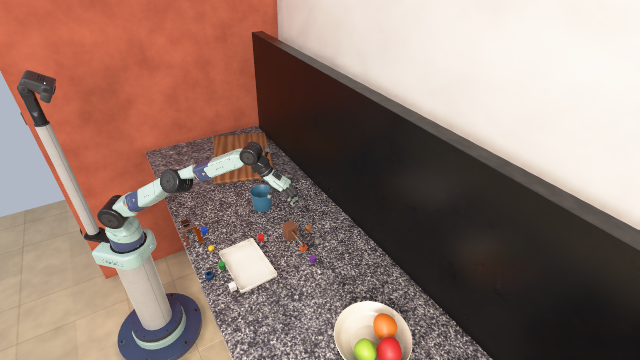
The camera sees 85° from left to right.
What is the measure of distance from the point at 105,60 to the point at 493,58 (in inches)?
71.25

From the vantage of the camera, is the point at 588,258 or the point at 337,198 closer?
the point at 588,258

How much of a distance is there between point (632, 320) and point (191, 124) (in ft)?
7.215

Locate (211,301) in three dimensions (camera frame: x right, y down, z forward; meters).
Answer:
(-0.410, 0.459, 1.322)

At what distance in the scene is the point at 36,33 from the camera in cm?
160.6

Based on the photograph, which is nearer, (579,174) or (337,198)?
(579,174)

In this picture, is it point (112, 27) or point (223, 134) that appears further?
point (223, 134)

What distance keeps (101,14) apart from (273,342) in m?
1.706

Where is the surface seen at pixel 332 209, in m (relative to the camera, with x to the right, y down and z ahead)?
(0.063, 0.150, 1.775)

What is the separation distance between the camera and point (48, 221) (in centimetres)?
292.8

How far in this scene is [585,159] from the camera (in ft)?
3.088

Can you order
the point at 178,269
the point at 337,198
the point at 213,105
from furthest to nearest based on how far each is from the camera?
the point at 178,269 → the point at 213,105 → the point at 337,198

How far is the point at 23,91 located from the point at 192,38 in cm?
91.1

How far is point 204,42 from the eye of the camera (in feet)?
6.615

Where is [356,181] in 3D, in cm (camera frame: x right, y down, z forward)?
(16.4, 0.7, 157.5)

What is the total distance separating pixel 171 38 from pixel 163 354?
1.785 m

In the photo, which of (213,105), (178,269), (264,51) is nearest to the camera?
(264,51)

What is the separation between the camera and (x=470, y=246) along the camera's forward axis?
111.3cm

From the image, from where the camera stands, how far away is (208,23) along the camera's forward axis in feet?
6.482

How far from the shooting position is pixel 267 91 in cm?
213.7

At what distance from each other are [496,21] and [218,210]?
1.393m

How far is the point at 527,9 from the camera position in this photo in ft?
3.132

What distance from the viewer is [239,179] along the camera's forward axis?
6.327 feet
